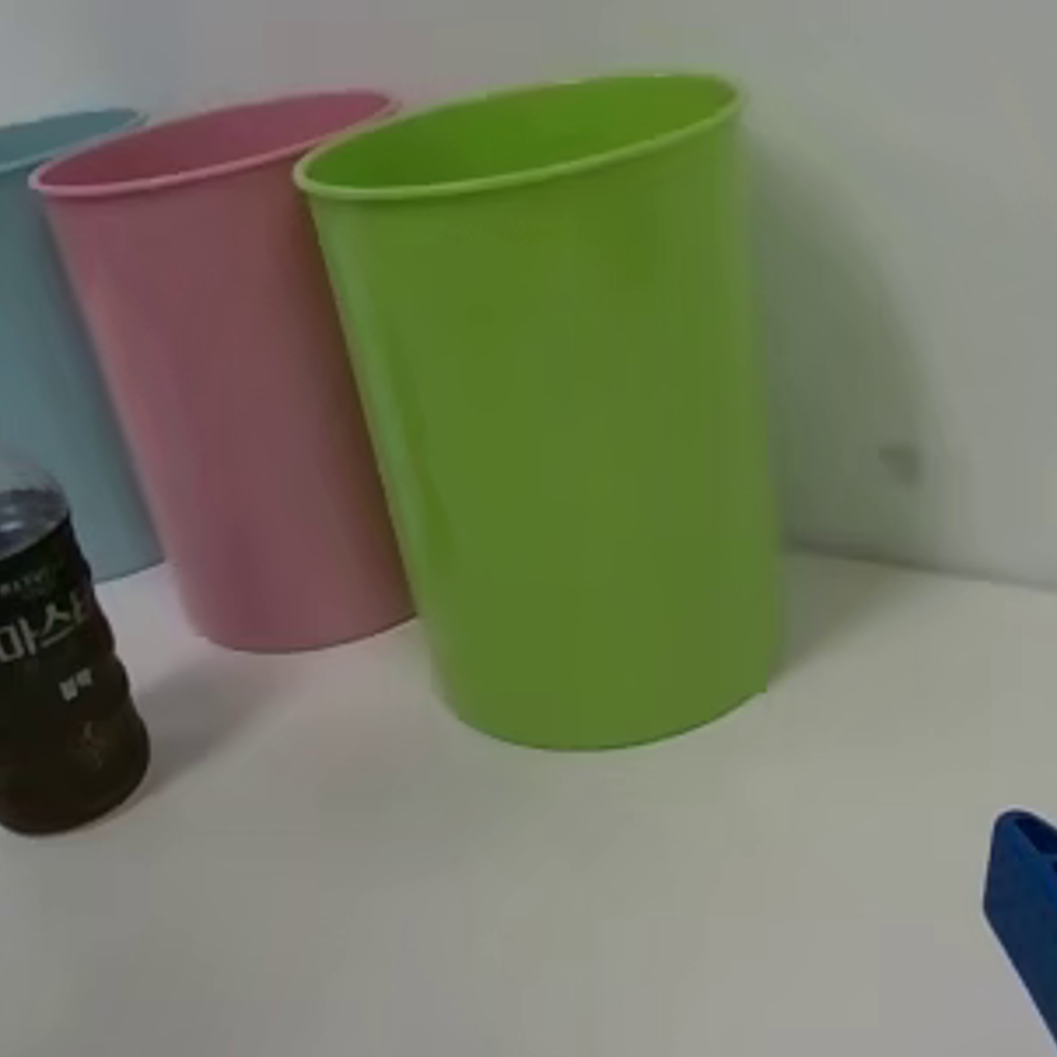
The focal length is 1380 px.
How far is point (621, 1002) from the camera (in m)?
0.405
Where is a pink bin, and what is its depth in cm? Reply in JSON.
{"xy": [204, 285], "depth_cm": 54.9}
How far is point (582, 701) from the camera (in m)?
0.509
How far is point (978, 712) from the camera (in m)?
0.495
